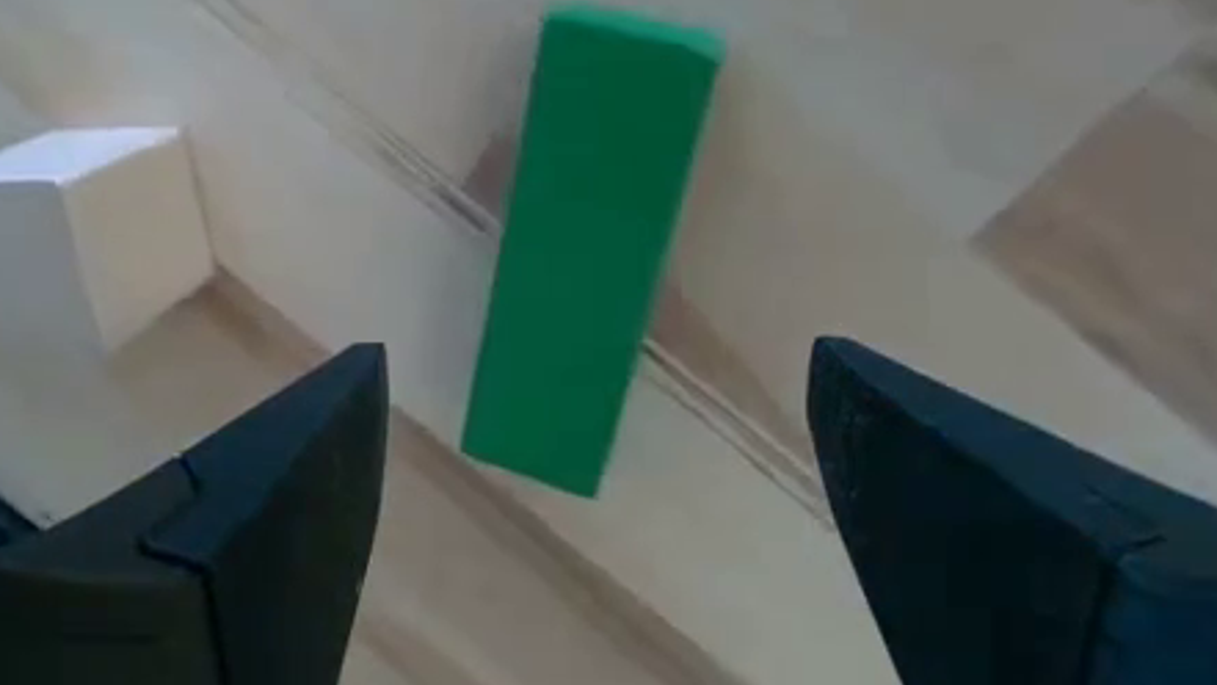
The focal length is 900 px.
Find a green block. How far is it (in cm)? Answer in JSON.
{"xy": [625, 67], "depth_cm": 12.1}
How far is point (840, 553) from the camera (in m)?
0.15
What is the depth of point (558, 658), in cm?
18.0
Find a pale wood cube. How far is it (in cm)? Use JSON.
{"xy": [67, 219], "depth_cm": 14.0}
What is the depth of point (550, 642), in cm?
17.9
